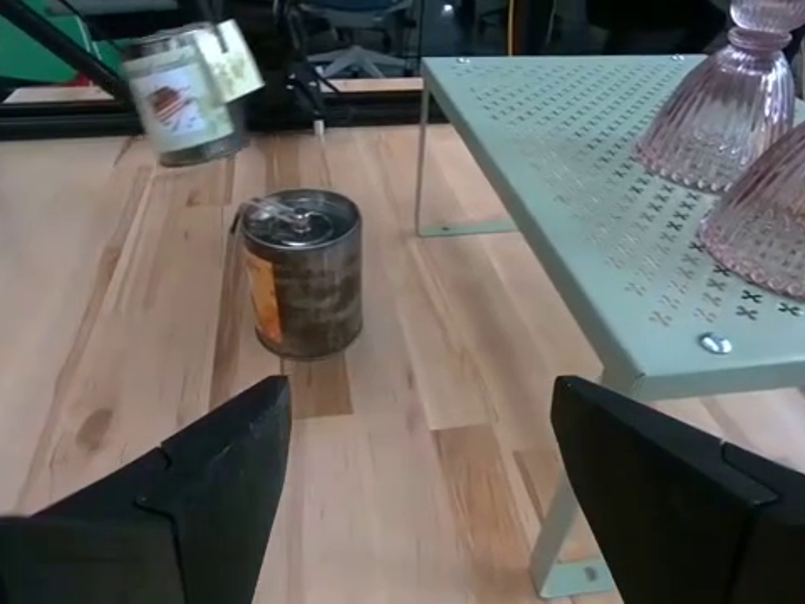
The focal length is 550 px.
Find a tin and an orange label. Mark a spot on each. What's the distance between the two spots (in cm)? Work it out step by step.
Tin: at (301, 229), depth ≈ 33.3 cm
Orange label: at (260, 269), depth ≈ 32.9 cm
Offset across the image ≈ 3.4 cm
Depth offset = 33.3 - 32.9 = 0.4 cm
Total distance = sqrt(offset across the image^2 + depth offset^2) = sqrt(3.4^2 + 0.4^2) = 3.4 cm
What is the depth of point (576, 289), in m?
0.19
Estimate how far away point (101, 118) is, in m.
0.64
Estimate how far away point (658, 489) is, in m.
0.07
